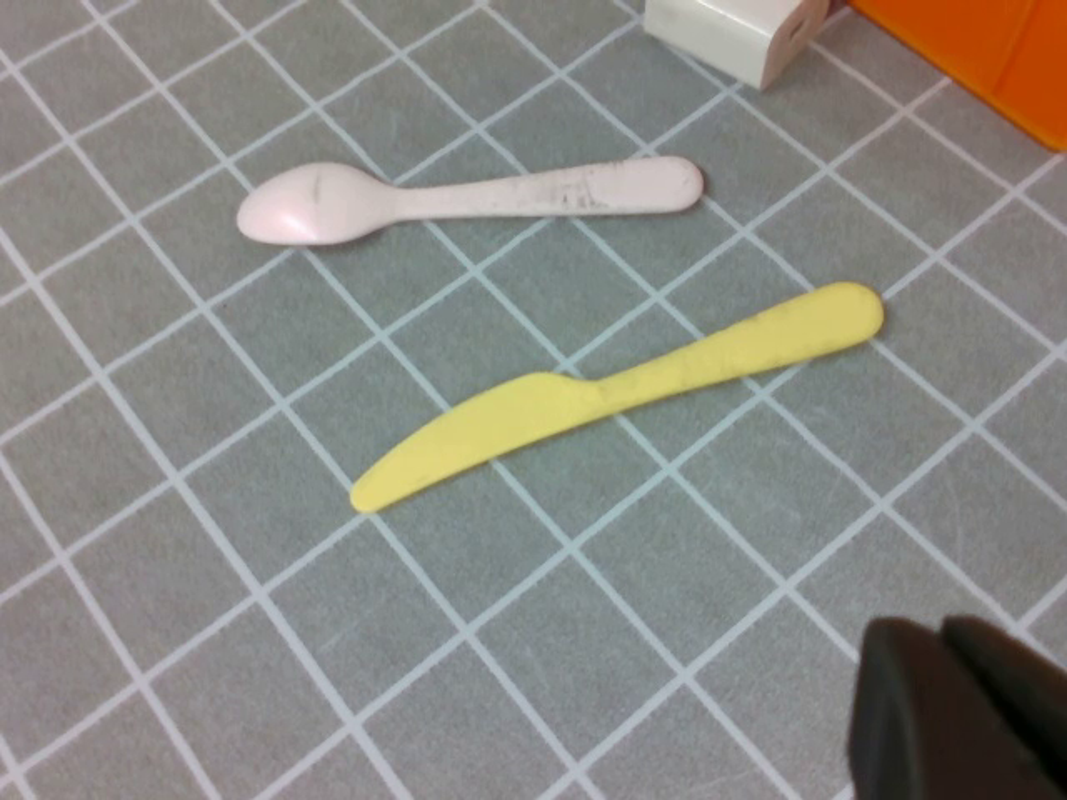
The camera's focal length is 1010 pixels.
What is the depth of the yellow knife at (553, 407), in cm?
32.2
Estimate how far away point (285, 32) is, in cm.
40.3
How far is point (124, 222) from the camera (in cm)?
36.6
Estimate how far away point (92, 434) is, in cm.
32.9
